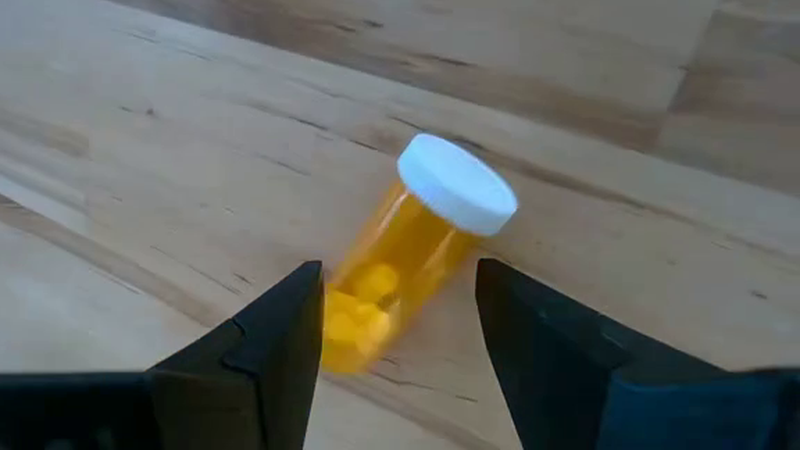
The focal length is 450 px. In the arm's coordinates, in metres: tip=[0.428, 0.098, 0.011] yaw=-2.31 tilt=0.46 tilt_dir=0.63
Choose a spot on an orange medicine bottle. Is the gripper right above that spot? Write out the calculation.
Orange medicine bottle: pixel (400, 268)
Going straight down, the gripper lands at: (411, 274)
Offset right in the picture ~ -0.003 m
Offset up in the picture ~ 0.000 m
Picture right, in the arm's axes = (cos(yaw), sin(yaw)) = (cos(-2.31), sin(-2.31)) = (-0.674, -0.739)
Picture up, in the arm's axes = (-sin(yaw), cos(yaw)) = (0.739, -0.674)
Move = offset right * picture right + offset up * picture up = -0.003 * (-0.674, -0.739) + 0.000 * (0.739, -0.674) = (0.002, 0.002) m
Target = tip + move = (0.428, 0.098) + (0.002, 0.002) = (0.430, 0.100) m
Distance to move = sqrt(0.002**2 + 0.002**2) = 0.003 m
Lined up (within 0.02 m)? 0.003 < 0.02, so yes
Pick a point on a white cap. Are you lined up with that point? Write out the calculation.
White cap: pixel (457, 182)
Going straight down, the gripper lands at: (411, 274)
Offset right in the picture ~ 0.012 m
Offset up in the picture ~ 0.026 m
Picture right, in the arm's axes = (cos(yaw), sin(yaw)) = (cos(-2.31), sin(-2.31)) = (-0.674, -0.739)
Picture up, in the arm's axes = (-sin(yaw), cos(yaw)) = (0.739, -0.674)
Move = offset right * picture right + offset up * picture up = 0.012 * (-0.674, -0.739) + 0.026 * (0.739, -0.674) = (0.011, -0.026) m
Target = tip + move = (0.428, 0.098) + (0.011, -0.026) = (0.439, 0.072) m
Distance to move = sqrt(0.011**2 + (-0.026)**2) = 0.028 m
Lined up (within 0.02 m)? 0.028 >= 0.02, so no
